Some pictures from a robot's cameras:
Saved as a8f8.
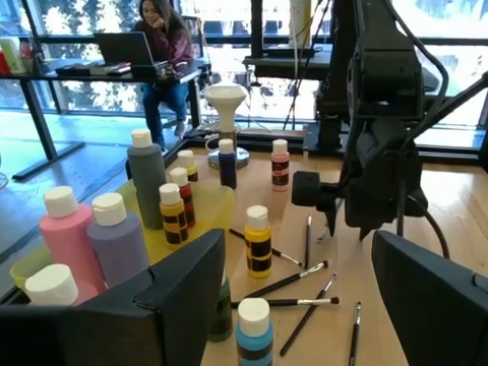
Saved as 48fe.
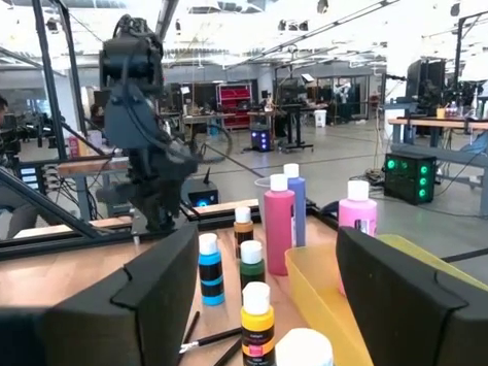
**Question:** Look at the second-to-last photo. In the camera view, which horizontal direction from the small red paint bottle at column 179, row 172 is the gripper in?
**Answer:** right

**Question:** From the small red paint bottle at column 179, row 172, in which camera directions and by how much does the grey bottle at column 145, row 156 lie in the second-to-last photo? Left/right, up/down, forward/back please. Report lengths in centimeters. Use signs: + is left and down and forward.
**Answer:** [4.3, -2.3, -2.6]

